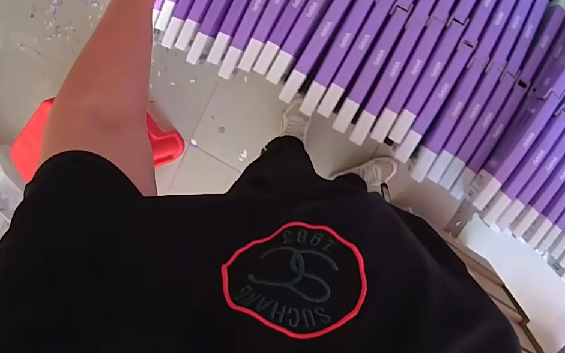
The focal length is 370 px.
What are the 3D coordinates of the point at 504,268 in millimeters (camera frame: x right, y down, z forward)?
(916, 381, 1306)

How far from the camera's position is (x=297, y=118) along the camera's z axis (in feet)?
4.036

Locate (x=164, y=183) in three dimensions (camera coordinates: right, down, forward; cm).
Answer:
(-45.2, 2.9, 138.4)

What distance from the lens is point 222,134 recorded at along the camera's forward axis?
133.6cm

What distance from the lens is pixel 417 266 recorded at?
22.7 centimetres

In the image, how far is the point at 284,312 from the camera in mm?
177

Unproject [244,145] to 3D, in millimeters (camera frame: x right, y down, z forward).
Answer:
(-137, -111, 1326)

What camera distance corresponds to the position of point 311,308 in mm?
182

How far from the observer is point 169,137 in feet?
4.358

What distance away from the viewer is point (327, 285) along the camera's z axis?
19.6 centimetres

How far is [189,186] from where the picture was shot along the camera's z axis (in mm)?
1377

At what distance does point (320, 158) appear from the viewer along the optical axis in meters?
1.277
